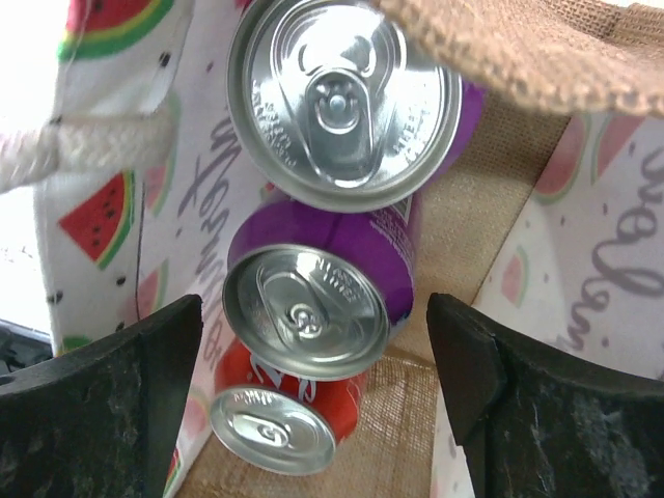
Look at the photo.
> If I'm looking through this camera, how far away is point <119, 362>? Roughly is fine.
3 in
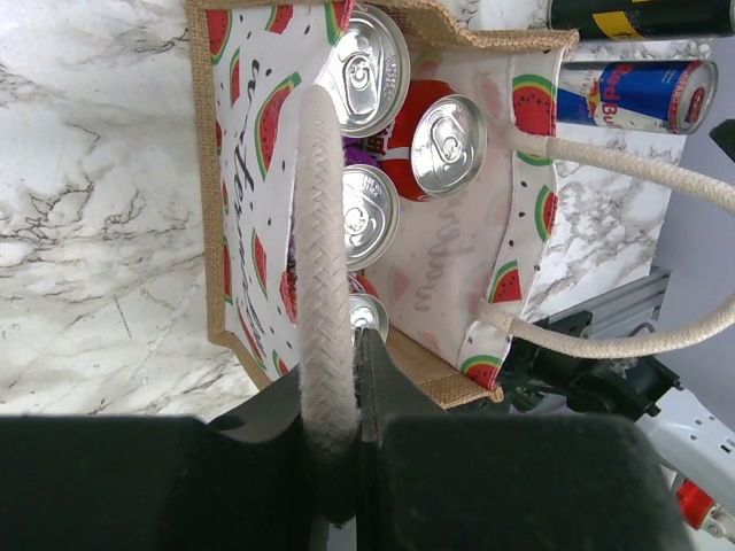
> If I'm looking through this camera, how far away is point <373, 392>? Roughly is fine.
4 in
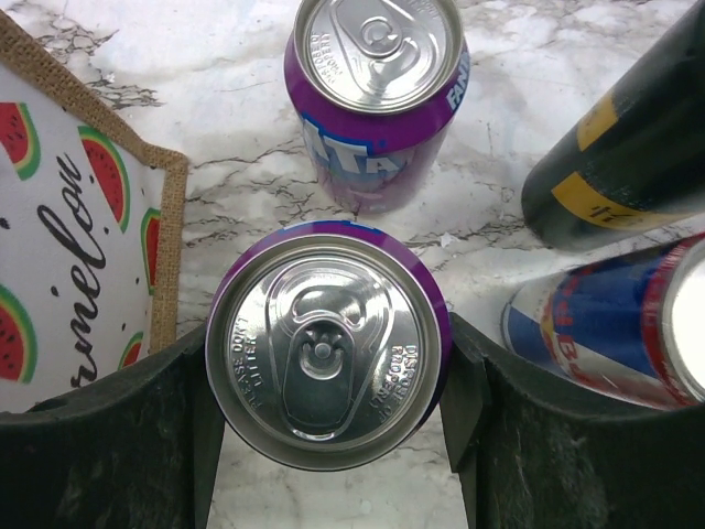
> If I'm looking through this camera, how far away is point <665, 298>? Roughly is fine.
4 in
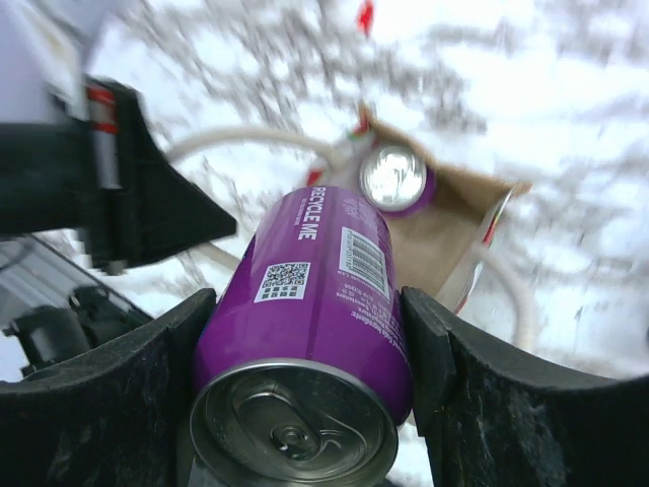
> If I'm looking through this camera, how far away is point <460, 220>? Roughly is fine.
16 in
